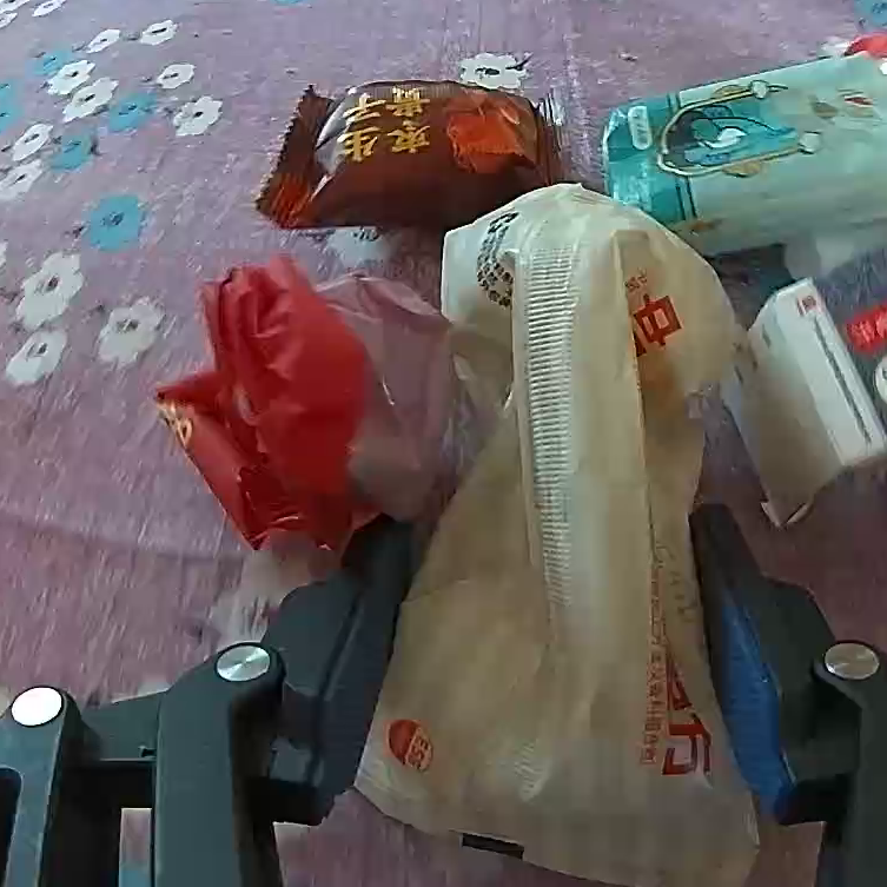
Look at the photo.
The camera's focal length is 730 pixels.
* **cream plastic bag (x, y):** (575, 495)
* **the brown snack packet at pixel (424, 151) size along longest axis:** 6.9 centimetres.
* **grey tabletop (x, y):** No grey tabletop in view.
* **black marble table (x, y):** Can't see any black marble table.
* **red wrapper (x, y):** (282, 398)
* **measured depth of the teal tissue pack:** 15.6 centimetres.
